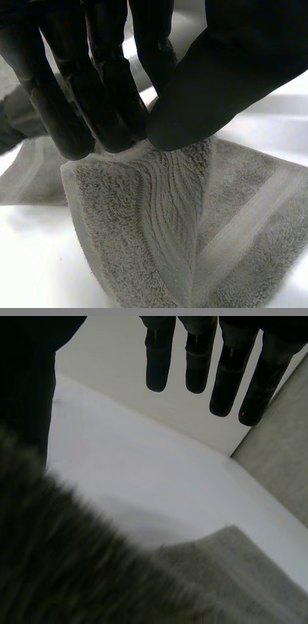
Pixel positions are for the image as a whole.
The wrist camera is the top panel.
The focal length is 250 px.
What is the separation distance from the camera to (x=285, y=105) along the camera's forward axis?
468 millimetres

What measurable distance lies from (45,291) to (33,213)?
5.79 inches

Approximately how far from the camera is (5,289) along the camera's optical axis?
11.39 inches

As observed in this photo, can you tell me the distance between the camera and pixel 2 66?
726mm

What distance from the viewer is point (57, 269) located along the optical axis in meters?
0.30

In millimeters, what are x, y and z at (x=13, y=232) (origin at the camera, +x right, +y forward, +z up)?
(-212, 369, -118)

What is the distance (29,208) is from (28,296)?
0.16 metres

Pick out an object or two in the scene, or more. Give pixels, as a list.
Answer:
- towel [193,212]

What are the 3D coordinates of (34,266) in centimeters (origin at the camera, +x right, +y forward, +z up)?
(-15.0, 30.7, -14.2)

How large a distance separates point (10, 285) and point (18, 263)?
3.0 centimetres

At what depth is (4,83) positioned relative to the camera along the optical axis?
73.8 cm

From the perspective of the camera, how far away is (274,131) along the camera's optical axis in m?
0.41

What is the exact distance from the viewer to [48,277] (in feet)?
0.95

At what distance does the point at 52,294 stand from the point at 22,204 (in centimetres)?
19.5

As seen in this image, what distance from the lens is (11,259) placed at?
1.073 feet
